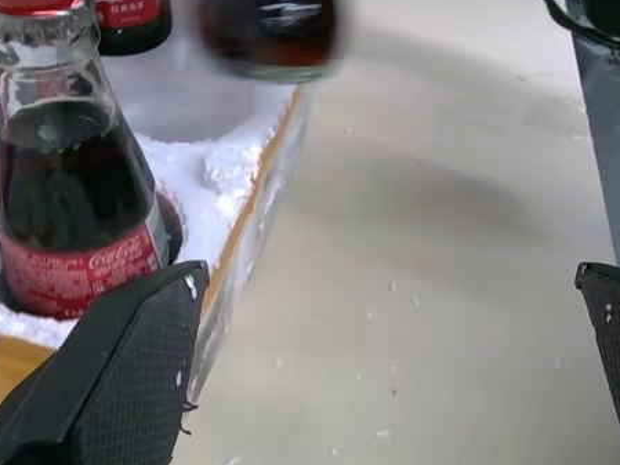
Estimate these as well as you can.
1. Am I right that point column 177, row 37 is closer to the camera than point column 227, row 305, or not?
no
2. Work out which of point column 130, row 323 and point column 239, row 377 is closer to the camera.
Point column 130, row 323 is nearer.
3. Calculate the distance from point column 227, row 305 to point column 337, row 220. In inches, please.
Best guess: 4.3 in.
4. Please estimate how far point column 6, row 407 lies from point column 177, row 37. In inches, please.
Estimated: 10.5 in.
